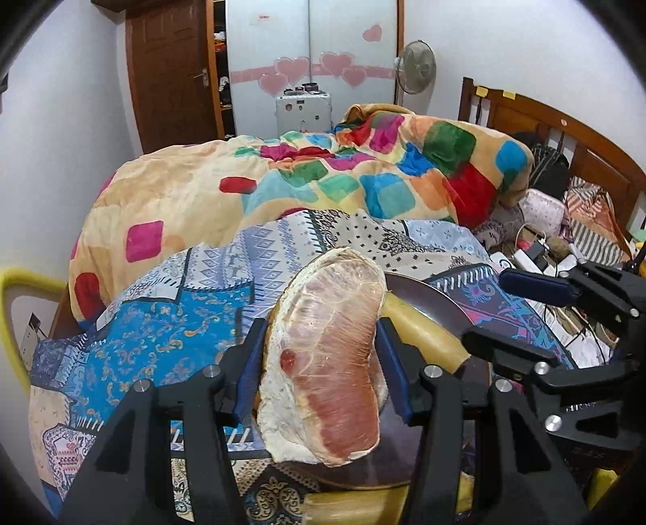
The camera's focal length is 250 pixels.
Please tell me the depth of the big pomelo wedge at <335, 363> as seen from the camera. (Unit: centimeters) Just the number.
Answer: 10.1
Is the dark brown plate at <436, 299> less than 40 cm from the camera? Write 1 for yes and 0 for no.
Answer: 1
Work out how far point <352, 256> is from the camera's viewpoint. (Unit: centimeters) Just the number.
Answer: 13.9
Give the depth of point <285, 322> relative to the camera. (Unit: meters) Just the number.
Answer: 0.105
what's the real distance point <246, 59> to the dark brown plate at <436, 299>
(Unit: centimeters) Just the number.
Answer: 197.7
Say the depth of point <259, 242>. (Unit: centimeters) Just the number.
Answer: 37.1
